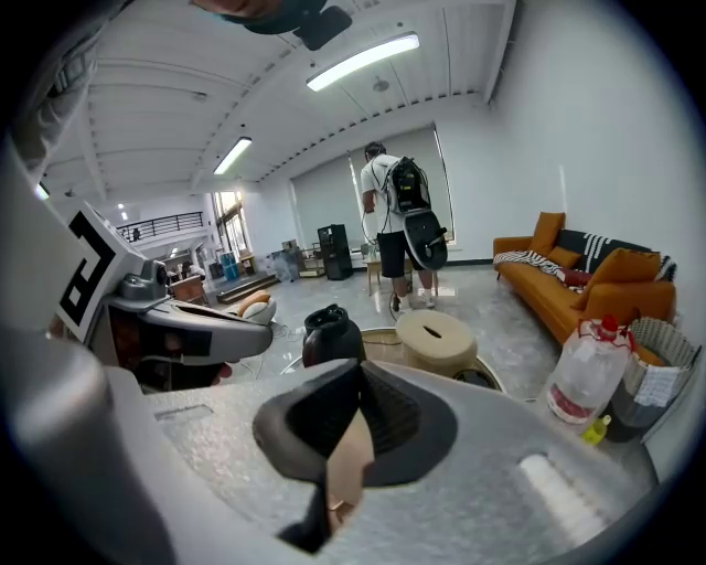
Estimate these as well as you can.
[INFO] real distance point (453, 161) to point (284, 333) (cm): 358
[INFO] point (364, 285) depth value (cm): 273
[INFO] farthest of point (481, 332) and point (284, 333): point (284, 333)
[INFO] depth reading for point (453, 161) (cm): 227
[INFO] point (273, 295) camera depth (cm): 317
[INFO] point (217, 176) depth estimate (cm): 293
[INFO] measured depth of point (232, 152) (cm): 195
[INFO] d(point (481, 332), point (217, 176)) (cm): 542
